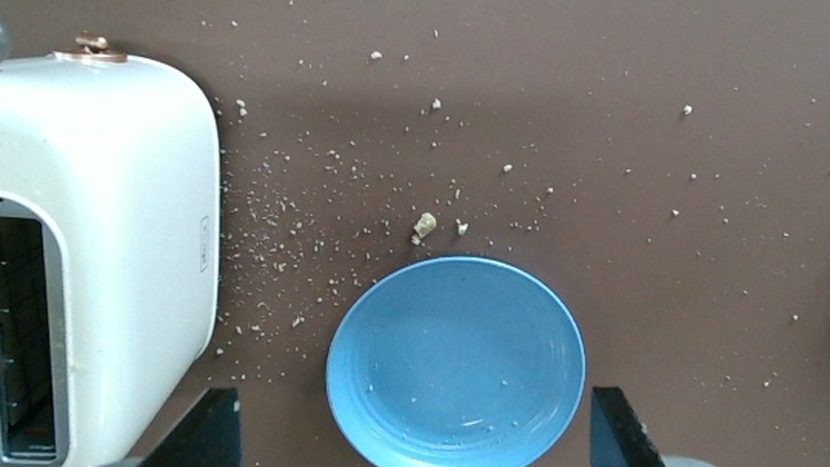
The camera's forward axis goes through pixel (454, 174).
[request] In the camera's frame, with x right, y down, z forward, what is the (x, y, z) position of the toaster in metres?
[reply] (-0.164, 0.000, 0.265)
